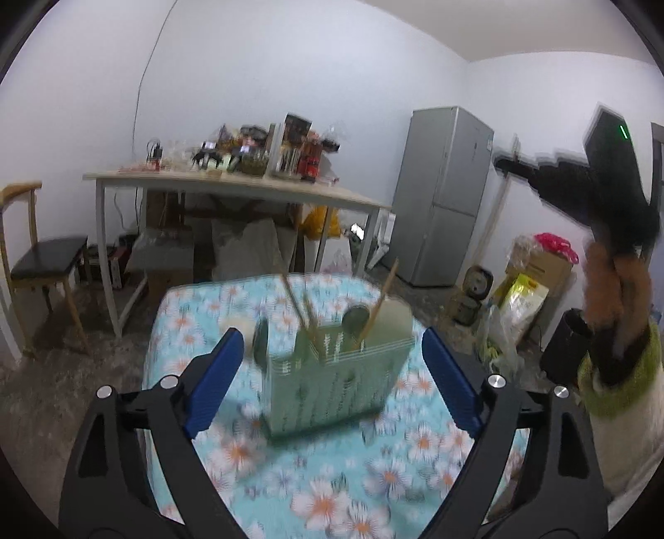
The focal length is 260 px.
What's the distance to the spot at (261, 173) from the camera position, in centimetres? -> 110.3
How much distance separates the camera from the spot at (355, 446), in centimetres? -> 27.1
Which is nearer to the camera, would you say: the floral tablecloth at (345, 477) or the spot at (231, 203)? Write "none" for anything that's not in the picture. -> floral tablecloth at (345, 477)
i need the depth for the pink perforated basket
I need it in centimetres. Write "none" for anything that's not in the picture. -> none
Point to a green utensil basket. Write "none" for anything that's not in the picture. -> (336, 373)
